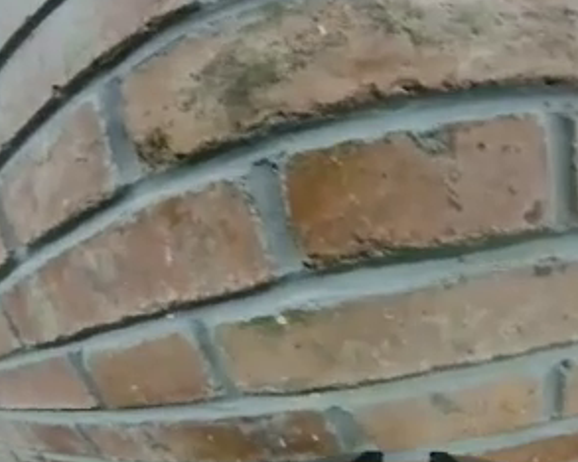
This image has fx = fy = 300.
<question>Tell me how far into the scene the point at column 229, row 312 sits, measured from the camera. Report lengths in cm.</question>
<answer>14.3</answer>
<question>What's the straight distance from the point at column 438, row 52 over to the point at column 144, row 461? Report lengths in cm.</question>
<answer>32.3</answer>
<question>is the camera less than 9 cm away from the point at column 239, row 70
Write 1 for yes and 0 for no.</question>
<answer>0</answer>
